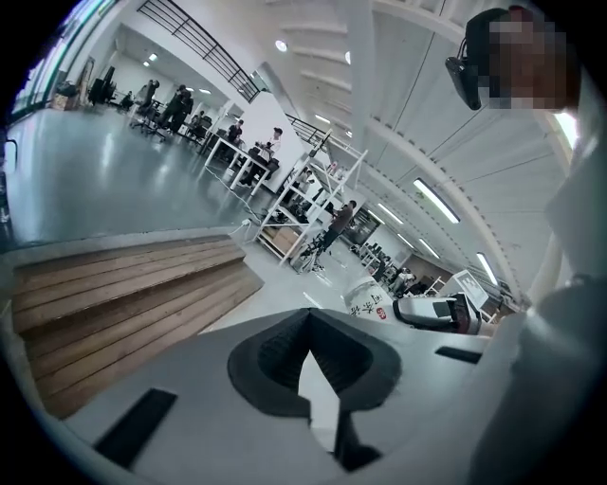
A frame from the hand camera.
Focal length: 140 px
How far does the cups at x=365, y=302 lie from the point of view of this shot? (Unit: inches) about 6.4 inches
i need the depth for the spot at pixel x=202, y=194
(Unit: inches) about 65.5 inches
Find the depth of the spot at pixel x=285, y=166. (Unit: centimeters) about 497.3 centimeters
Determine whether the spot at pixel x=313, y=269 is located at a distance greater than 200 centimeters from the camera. yep
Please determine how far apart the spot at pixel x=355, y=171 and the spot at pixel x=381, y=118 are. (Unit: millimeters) about 1149 millimeters
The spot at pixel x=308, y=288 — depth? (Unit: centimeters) about 210.4 centimeters
